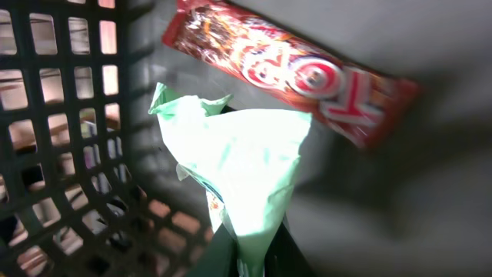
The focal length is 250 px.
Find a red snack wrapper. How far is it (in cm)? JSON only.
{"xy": [292, 69], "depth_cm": 16.4}
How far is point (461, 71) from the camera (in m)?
0.151
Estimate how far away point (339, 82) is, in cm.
15.8
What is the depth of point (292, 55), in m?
0.163
